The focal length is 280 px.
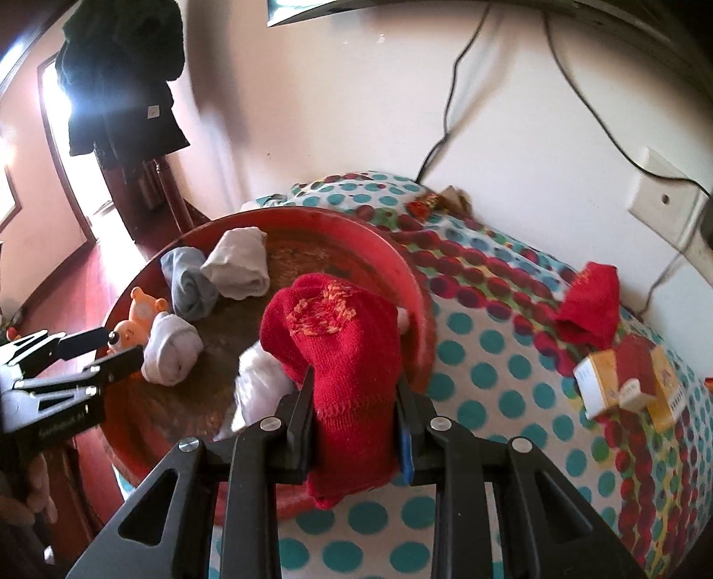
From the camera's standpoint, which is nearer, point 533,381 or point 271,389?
point 271,389

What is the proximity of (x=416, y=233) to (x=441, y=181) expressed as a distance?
0.113 meters

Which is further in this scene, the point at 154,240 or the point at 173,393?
the point at 154,240

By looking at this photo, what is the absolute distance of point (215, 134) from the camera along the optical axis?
766mm

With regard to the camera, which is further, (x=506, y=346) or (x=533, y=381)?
(x=506, y=346)

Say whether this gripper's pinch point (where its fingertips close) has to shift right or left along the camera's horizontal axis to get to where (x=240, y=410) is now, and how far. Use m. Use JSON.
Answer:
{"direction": "left", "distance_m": 0.068}

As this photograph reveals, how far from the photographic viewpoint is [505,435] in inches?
6.40

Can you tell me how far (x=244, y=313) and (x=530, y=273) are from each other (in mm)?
318

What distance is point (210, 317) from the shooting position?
24.8 centimetres

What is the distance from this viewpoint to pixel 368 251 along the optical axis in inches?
11.06

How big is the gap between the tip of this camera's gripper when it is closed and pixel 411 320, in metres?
0.097

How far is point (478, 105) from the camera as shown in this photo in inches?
9.78

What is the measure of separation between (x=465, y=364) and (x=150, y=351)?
255 millimetres

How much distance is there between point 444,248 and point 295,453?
290 mm

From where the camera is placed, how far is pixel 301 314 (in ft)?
0.353

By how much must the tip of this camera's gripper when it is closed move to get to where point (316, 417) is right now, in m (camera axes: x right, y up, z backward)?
(-0.014, 0.000, 0.048)

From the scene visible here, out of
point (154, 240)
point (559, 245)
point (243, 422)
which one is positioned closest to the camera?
point (243, 422)

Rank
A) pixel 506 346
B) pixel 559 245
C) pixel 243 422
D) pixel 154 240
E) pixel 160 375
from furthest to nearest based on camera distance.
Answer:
1. pixel 154 240
2. pixel 559 245
3. pixel 506 346
4. pixel 160 375
5. pixel 243 422

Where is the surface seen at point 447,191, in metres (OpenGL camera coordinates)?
(0.131, 0.159, -0.355)

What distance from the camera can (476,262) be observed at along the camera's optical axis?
29.0 cm

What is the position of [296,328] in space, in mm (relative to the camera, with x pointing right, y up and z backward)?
(-23, -10, -104)

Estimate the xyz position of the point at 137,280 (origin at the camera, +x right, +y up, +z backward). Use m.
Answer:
(-0.254, 0.025, -0.244)

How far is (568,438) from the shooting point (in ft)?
0.490

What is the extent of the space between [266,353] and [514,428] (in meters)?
0.187

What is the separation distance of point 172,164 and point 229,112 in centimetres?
136.7

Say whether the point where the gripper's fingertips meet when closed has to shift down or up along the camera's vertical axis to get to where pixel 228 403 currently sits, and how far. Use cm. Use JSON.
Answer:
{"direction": "down", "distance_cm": 4.3}

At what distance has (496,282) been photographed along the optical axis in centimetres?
26.8
